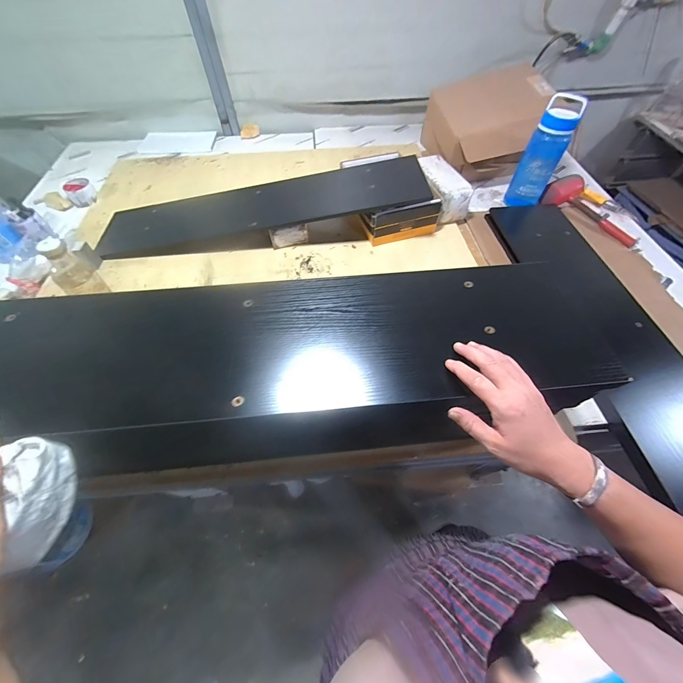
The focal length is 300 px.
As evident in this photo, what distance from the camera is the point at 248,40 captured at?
3.689 feet

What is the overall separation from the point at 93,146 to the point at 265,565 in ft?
6.27

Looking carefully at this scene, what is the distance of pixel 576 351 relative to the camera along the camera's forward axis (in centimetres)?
40.1

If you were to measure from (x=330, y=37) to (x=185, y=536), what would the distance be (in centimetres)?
205.1

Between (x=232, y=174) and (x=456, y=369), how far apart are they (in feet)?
3.67

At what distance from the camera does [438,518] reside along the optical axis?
1.17 m

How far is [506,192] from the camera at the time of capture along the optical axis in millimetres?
1060

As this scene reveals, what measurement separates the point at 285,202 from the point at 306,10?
2.520 ft

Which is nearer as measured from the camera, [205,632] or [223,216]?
[223,216]

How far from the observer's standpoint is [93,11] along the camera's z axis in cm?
102.9

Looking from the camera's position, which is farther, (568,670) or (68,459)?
(68,459)

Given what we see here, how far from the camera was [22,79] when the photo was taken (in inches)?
45.32

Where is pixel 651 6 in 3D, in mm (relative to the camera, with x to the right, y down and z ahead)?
(1281, -1388, 1233)

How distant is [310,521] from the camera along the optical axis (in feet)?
4.26

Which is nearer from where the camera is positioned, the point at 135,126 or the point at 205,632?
the point at 205,632

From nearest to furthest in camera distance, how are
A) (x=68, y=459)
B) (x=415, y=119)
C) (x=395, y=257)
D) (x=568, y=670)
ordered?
(x=568, y=670)
(x=68, y=459)
(x=395, y=257)
(x=415, y=119)

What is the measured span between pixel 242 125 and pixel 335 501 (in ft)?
5.57

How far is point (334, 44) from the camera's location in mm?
1173

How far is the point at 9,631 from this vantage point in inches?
41.17

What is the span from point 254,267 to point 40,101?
129.8 cm

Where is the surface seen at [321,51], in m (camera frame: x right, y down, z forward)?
(-0.079, -1.151, 1.185)

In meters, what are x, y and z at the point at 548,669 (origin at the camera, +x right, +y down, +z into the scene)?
(0.138, 0.217, 0.198)

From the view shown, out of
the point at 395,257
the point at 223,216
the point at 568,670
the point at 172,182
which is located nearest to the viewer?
the point at 568,670
